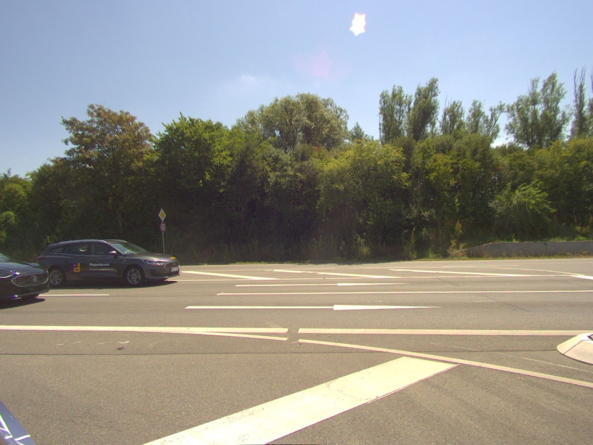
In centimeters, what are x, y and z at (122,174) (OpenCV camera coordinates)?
(-1110, -301, 2330)

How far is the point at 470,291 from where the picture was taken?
879 centimetres

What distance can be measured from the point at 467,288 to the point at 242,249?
16695 millimetres

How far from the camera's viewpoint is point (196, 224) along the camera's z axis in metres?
25.6

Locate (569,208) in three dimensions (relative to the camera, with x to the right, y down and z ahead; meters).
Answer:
(17.18, -0.86, 23.82)

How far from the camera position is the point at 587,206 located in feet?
75.3

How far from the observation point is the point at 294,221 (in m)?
25.4

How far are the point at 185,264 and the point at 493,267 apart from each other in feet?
56.8

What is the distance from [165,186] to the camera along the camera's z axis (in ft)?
78.9

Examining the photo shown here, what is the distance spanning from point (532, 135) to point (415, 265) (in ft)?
79.6

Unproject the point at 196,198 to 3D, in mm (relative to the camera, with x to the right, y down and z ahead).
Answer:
(-6627, -1559, 24310)

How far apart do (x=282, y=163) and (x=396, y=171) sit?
7452 mm

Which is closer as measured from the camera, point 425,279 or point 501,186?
point 425,279

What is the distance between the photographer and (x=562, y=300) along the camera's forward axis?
7.24 metres

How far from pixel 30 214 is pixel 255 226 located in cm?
1866

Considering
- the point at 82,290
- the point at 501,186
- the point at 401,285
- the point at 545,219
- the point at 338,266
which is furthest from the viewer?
the point at 501,186

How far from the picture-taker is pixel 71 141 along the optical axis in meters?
24.6

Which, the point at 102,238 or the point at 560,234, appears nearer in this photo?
the point at 560,234

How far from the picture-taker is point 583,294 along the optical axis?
25.7 ft

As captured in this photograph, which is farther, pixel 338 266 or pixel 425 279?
pixel 338 266

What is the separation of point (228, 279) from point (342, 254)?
34.9 feet

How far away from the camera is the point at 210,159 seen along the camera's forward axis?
2465 cm

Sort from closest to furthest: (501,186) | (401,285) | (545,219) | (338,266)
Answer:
(401,285) < (338,266) < (545,219) < (501,186)
